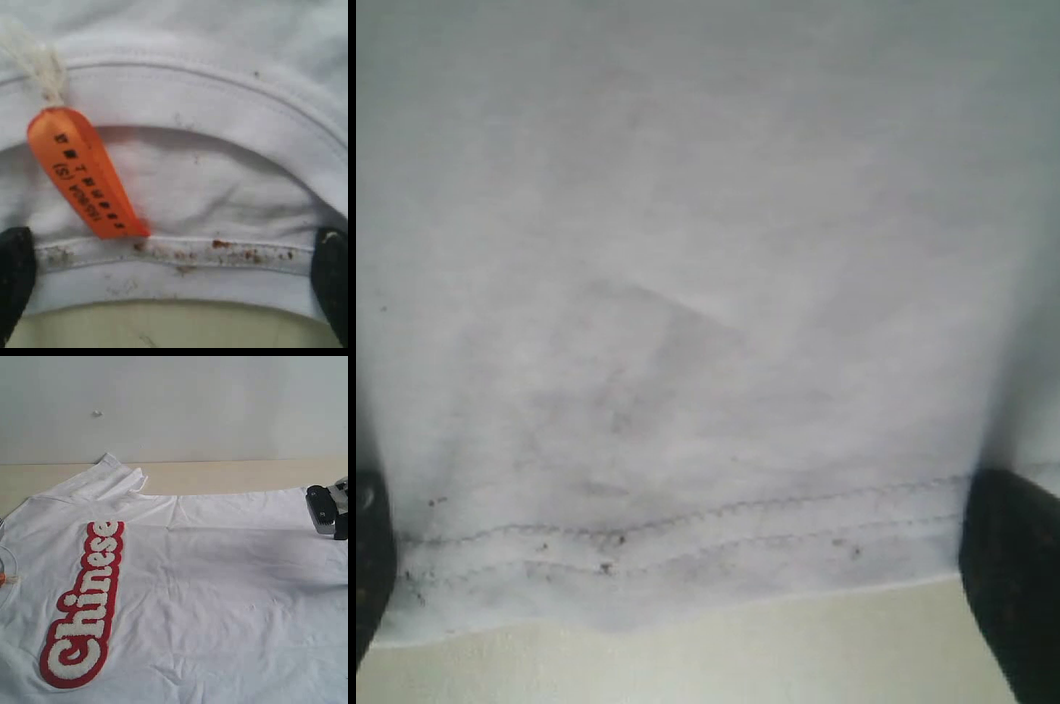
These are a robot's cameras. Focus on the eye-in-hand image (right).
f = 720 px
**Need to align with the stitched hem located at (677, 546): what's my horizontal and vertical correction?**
left by 0.1 centimeters, down by 0.4 centimeters

